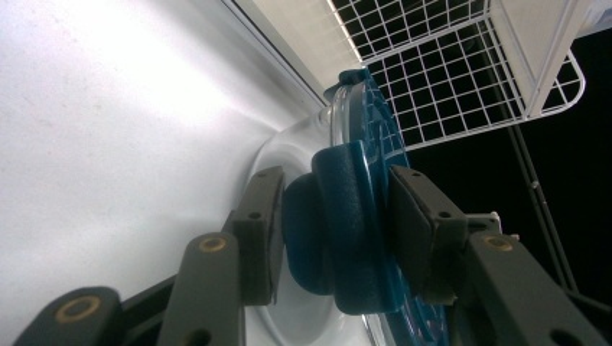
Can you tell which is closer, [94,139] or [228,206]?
[94,139]

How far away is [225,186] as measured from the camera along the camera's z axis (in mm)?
141

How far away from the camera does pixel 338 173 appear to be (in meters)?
0.096

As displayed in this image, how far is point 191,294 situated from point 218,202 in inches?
3.28

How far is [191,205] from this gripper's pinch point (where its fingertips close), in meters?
0.054

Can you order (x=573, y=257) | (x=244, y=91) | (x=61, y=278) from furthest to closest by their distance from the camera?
(x=573, y=257) > (x=244, y=91) > (x=61, y=278)

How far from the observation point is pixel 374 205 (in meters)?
0.095

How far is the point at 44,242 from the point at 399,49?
45.5 cm

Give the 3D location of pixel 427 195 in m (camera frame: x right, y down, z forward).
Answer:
(0.033, 0.006, 0.086)

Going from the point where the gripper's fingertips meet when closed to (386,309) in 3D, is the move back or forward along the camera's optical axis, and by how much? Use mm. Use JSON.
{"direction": "back", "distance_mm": 22}

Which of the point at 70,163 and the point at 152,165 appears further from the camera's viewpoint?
the point at 152,165

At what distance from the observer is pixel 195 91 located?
0.137 metres

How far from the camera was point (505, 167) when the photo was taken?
1.038 m

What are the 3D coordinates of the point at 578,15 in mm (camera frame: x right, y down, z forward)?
(185, -108, 213)

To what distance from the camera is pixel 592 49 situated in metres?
1.161

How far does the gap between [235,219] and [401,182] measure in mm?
51

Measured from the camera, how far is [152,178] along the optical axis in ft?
0.350

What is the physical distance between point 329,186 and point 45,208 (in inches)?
2.92

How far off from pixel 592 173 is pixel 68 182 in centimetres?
132.6

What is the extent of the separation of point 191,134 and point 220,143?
18mm

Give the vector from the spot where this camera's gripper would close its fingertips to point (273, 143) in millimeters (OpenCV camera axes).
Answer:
(-28, -24, 66)

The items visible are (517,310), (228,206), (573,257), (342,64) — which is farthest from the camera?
(573,257)

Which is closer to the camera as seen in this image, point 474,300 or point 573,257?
point 474,300

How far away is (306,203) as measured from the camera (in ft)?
0.360

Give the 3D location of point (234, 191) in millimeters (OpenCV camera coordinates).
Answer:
(-33, 8, 146)

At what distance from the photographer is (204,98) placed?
0.462ft

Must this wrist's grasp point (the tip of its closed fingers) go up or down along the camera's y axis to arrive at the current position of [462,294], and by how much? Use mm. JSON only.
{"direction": "down", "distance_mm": 20}
